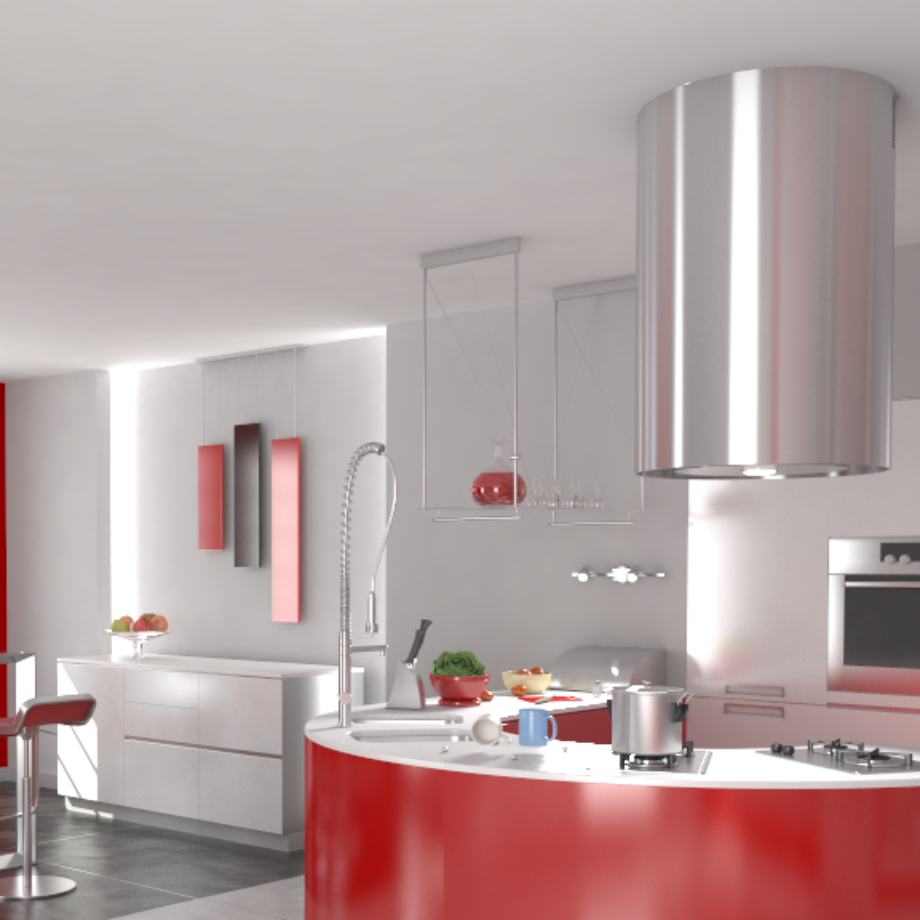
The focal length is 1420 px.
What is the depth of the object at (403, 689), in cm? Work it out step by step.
Edge pixels: (404, 662), (404, 709)
Physical size ≈ 17.4 cm
Size in the image = 709 - 662 = 47 px
Distance from the camera = focal length · physical size / size in the image = 1420 · 17.4 / 47 = 525.7 cm
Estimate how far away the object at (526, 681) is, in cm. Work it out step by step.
Edge pixels: (504, 683), (551, 679)
Physical size ≈ 19.3 cm
Size in the image = √((551 - 504)² + (683 - 679)²) = 47 px
Distance from the camera = focal length · physical size / size in the image = 1420 · 19.3 / 47 = 583.1 cm
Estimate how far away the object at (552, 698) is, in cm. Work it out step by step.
Edge pixels: (521, 699), (583, 697)
Physical size ≈ 24.3 cm
Size in the image = √((583 - 521)² + (699 - 697)²) = 62 px
Distance from the camera = focal length · physical size / size in the image = 1420 · 24.3 / 62 = 556.5 cm
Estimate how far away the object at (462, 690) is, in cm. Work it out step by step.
Edge pixels: (428, 678), (489, 678)
Physical size ≈ 22.9 cm
Size in the image = 489 - 428 = 61 px
Distance from the camera = focal length · physical size / size in the image = 1420 · 22.9 / 61 = 533.1 cm
